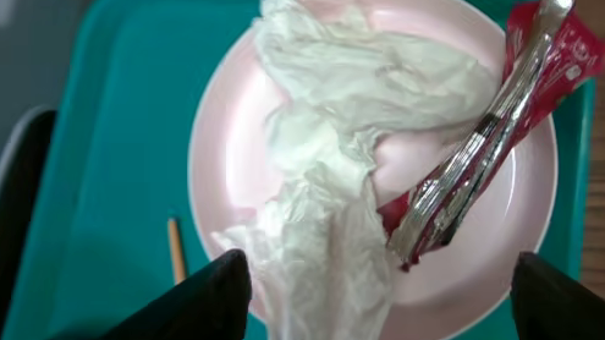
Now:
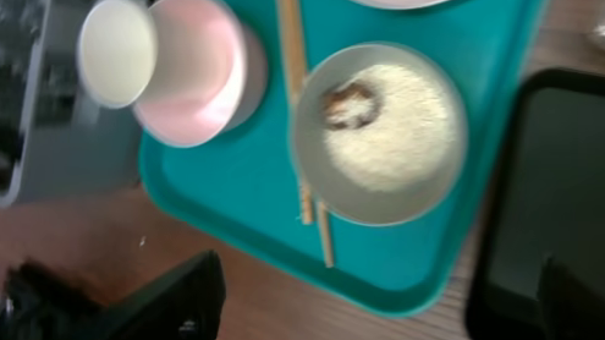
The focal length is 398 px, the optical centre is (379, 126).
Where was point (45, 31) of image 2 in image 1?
out of view
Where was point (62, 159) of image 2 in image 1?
out of view
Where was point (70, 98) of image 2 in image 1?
out of view
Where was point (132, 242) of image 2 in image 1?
out of view
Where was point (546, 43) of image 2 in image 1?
out of view
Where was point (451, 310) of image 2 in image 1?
out of view
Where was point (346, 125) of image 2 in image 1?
out of view
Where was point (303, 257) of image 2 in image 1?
out of view
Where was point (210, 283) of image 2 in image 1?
on the gripper
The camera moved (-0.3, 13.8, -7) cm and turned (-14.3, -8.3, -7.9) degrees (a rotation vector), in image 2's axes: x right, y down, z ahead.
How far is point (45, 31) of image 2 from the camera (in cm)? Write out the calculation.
Same point in image 1: out of view, so can't triangulate
Depth by eye ≈ 28.0 cm
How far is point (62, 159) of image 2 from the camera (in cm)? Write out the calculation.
Same point in image 1: out of view, so can't triangulate
Depth by eye ≈ 32.1 cm
